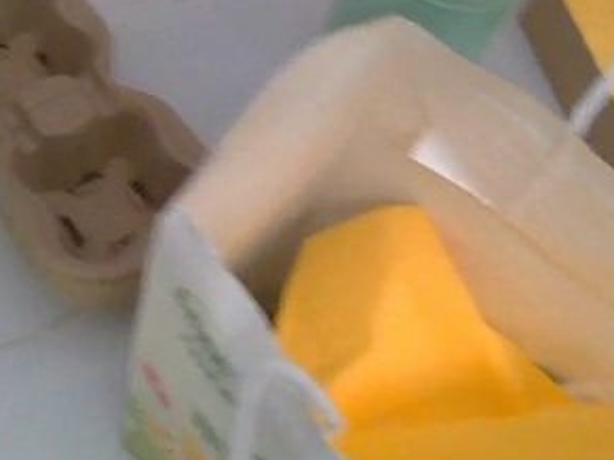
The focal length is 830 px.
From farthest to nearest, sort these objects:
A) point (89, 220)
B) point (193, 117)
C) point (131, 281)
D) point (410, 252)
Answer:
point (193, 117) → point (89, 220) → point (131, 281) → point (410, 252)

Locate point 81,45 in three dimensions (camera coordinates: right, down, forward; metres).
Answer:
(-0.133, -0.108, 0.477)

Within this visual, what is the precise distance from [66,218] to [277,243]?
0.478 ft

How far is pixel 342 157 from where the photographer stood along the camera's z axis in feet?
1.09

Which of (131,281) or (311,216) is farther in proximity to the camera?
(131,281)

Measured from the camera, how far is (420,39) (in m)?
0.27

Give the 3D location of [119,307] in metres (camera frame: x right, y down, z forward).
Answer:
(-0.098, 0.039, 0.432)

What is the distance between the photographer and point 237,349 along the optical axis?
219mm

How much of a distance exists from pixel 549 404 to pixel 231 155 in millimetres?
163

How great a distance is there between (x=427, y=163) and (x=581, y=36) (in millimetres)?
359

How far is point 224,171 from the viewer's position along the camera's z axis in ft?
0.82

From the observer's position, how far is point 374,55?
0.28 meters

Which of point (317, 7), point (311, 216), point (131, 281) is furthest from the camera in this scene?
point (317, 7)

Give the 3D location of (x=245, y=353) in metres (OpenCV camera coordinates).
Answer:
(-0.016, 0.032, 0.218)

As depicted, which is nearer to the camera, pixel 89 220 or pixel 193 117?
pixel 89 220

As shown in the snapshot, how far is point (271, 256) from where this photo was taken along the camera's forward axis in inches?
14.70

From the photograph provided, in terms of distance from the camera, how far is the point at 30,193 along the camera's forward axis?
414mm

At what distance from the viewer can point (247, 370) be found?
218mm

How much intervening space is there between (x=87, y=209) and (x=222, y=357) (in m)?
0.26

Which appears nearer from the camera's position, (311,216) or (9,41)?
(311,216)

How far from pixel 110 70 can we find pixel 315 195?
17.3 centimetres

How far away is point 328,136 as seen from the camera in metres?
0.31

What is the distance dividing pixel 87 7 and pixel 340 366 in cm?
28.4
